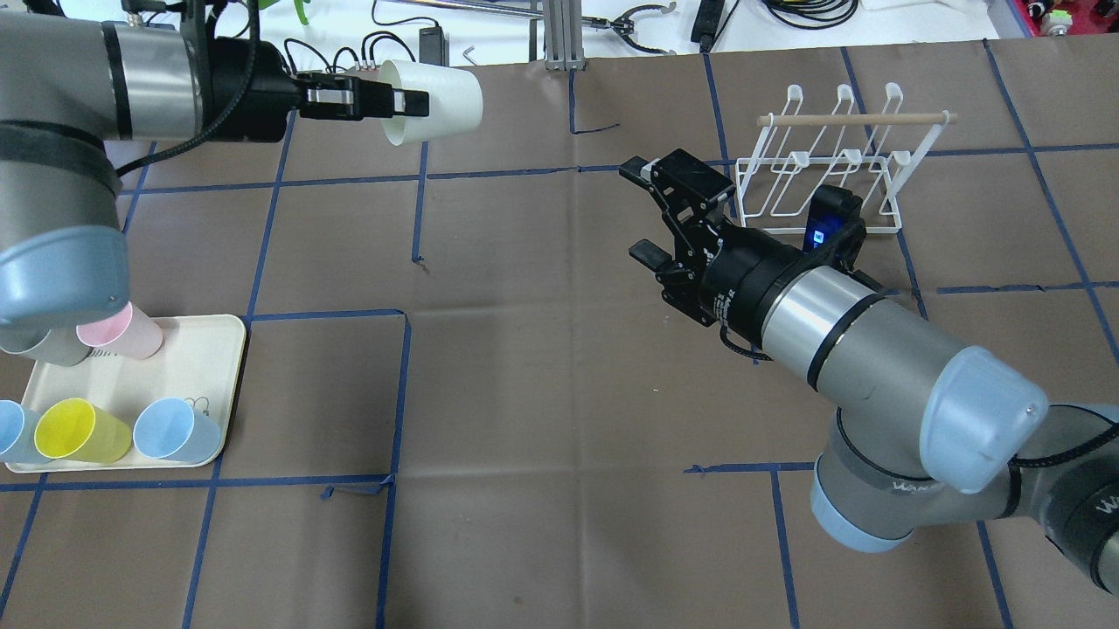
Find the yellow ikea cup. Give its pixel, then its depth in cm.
(72, 429), 80.2 cm
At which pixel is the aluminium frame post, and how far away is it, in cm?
(563, 47), 102.6 cm
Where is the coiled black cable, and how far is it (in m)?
(804, 14), 1.204 m
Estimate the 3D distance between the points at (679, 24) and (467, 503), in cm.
98.8
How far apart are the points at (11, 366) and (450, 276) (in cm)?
65.6
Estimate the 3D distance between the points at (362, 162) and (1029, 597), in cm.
108.9
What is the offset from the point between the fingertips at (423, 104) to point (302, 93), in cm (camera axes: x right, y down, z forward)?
-6.8, 2.5, -9.9
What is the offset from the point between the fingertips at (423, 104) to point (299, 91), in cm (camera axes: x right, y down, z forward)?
-7.0, 2.5, -10.0
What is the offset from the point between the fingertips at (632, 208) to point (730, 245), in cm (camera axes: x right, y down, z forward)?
5.8, 4.5, -10.5
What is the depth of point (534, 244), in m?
0.93
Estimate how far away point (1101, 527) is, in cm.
36.2
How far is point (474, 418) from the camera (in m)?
0.83
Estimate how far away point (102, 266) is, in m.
0.37
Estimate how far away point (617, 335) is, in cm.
86.3
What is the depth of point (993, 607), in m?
0.70
